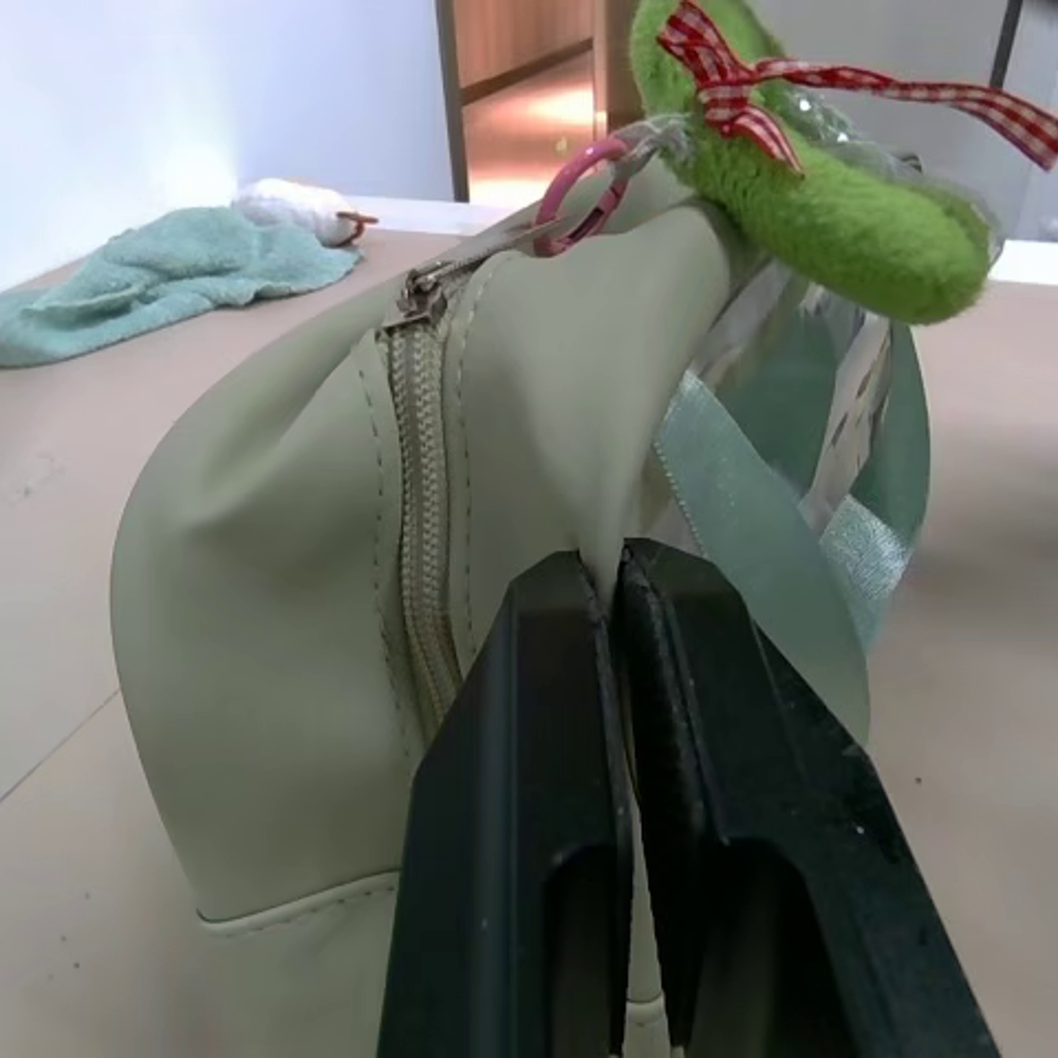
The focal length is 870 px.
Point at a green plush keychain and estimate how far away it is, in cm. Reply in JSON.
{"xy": [902, 247], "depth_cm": 12.5}
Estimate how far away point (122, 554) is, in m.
0.139
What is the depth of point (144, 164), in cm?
72.8
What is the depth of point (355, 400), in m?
0.118
